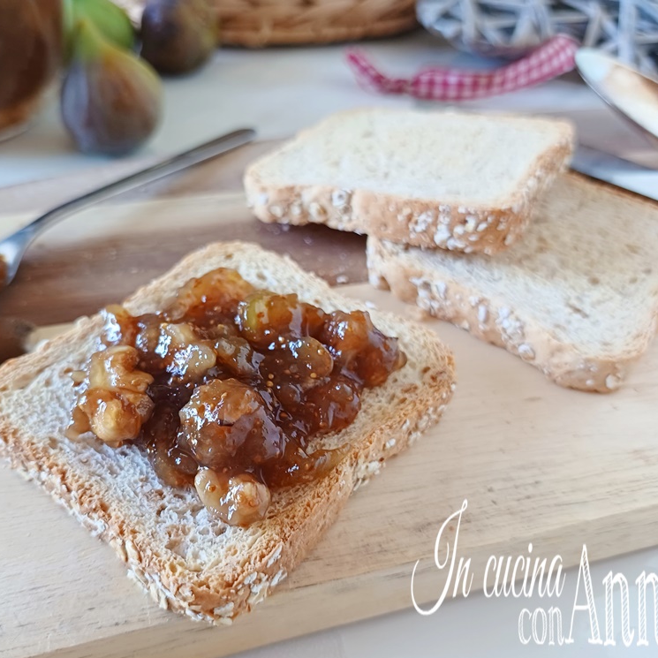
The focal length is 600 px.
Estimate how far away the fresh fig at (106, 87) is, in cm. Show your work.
Edges: (88, 20), (89, 154)
Actual size ~ 7.2 cm
Apparent size = sqrt((89 - 88)**2 + (154 - 20)**2) = 134 px
Distance = focal length * actual size / apparent size = 600 * 7.2 / 134 = 32.2 cm
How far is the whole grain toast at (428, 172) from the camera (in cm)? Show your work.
Edges: (245, 170), (546, 191)
Actual size ~ 11.6 cm
Apparent size = sqrt((546 - 245)**2 + (191 - 170)**2) = 302 px
Distance = focal length * actual size / apparent size = 600 * 11.6 / 302 = 23.0 cm
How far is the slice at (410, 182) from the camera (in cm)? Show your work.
Edges: (246, 167), (546, 189)
Actual size ~ 11.5 cm
Apparent size = sqrt((546 - 246)**2 + (189 - 167)**2) = 301 px
Distance = focal length * actual size / apparent size = 600 * 11.5 / 301 = 22.9 cm
